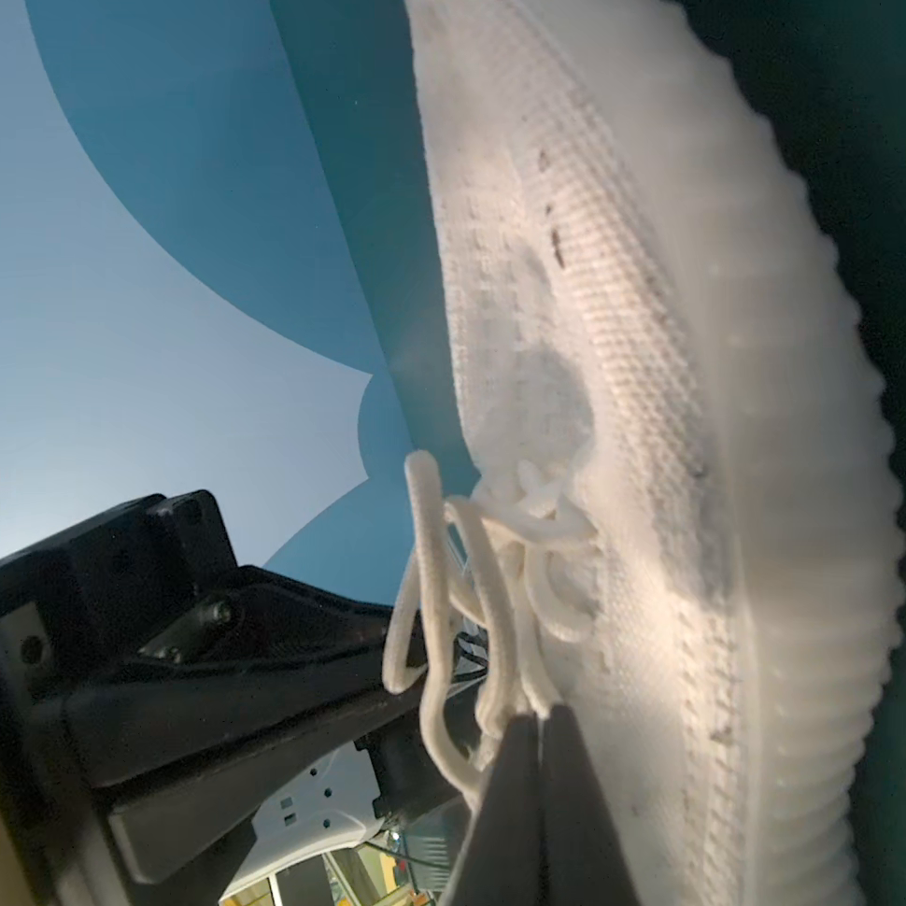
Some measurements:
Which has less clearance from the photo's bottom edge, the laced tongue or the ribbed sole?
The laced tongue
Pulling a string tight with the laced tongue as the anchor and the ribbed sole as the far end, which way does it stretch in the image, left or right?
Right
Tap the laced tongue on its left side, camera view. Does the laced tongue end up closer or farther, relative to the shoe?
Closer
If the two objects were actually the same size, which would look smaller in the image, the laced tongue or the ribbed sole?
The laced tongue
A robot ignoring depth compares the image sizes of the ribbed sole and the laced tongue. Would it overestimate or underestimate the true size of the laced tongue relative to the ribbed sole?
Underestimate
